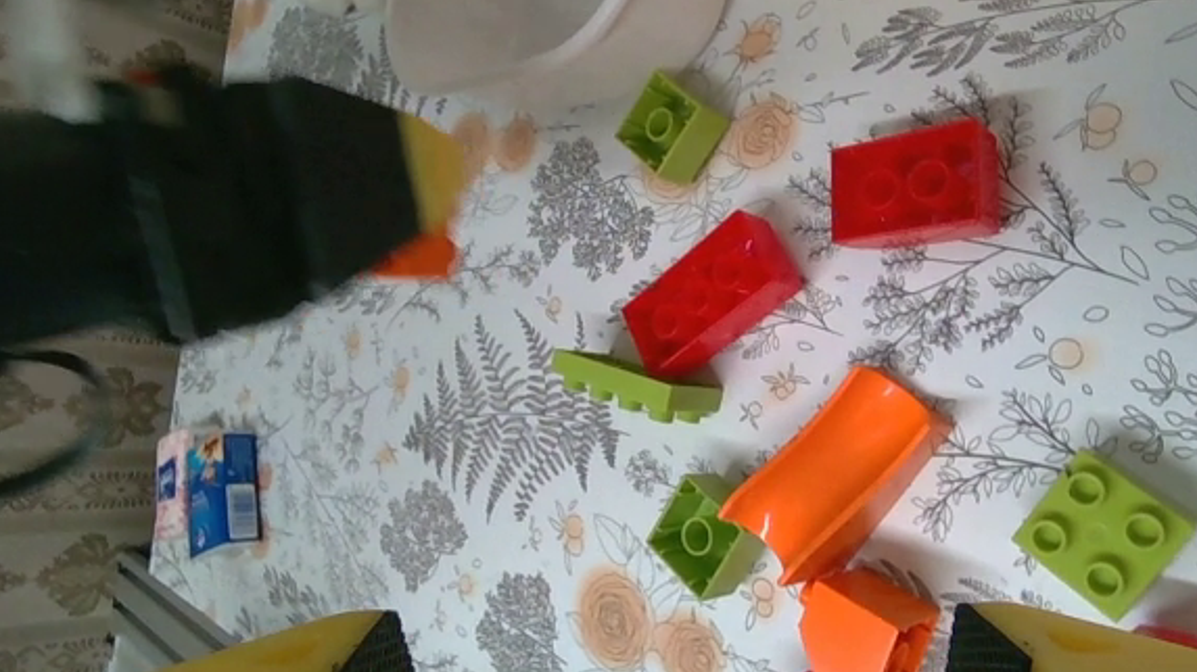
Question: Rotating the picture 90 degrees counterclockwise, which would sit farther left, the long green lego located at (606, 376) or the red lego located at (922, 186)?
Answer: the red lego

Question: If the long green lego located at (606, 376) is dragged toward the red lego located at (922, 186), which side of the long green lego located at (606, 376) trails, right or left?
Answer: left

Question: Moving a pointer rightward across the image, is the long green lego located at (606, 376) reached after the red lego located at (922, 186)?
Answer: no

